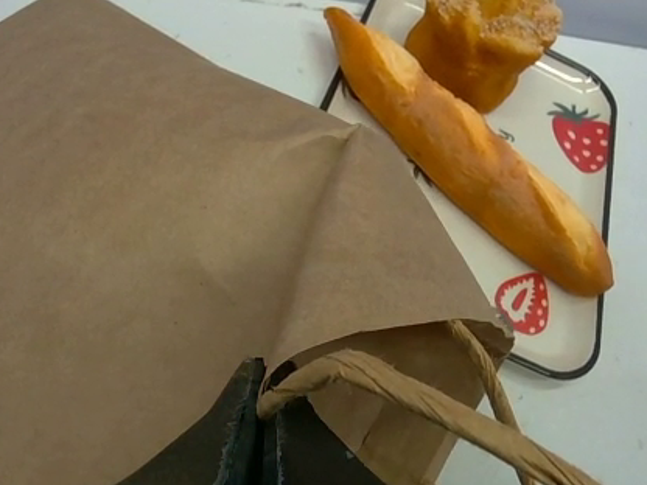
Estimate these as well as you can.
**Question:** Swinging the camera left or right: which one points it more at the tray @ <559, 115>?
Options: right | left
**Answer:** right

**Question:** Imagine arms parked at each side of the frame. Which arm, left or right, would need to stretch more to reach the tray @ <559, 115>?
Options: right | left
**Answer:** left

